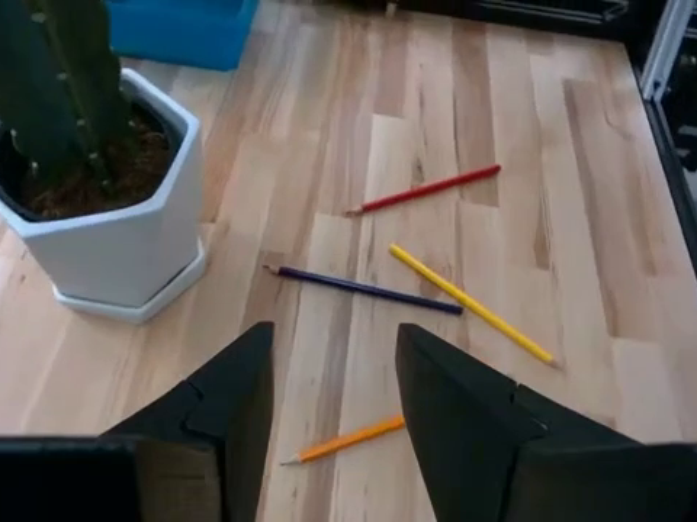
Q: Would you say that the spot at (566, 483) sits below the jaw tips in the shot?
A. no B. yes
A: B
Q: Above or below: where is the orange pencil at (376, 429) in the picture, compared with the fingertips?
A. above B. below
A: B
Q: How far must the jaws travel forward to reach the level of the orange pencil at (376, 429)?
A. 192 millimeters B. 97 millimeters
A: A
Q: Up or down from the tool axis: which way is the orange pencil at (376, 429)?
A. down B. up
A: A
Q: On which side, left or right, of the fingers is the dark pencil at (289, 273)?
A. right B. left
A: B
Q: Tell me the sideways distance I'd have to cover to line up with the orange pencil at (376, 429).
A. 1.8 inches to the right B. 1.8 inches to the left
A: A
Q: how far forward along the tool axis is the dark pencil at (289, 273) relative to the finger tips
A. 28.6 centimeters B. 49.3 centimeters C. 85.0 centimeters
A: A
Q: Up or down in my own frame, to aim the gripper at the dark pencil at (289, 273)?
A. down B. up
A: A
